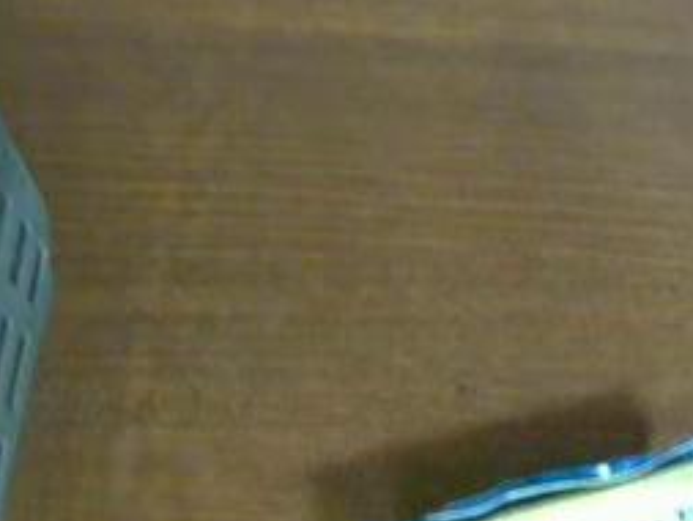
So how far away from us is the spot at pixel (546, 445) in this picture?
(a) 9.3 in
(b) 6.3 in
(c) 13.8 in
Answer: (c)
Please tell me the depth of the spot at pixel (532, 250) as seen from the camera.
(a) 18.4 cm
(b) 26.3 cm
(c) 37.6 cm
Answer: (c)
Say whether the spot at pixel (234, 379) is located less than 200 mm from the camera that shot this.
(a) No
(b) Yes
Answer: (a)
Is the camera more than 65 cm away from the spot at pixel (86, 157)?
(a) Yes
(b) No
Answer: (b)
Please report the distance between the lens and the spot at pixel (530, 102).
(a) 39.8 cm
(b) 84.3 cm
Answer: (a)
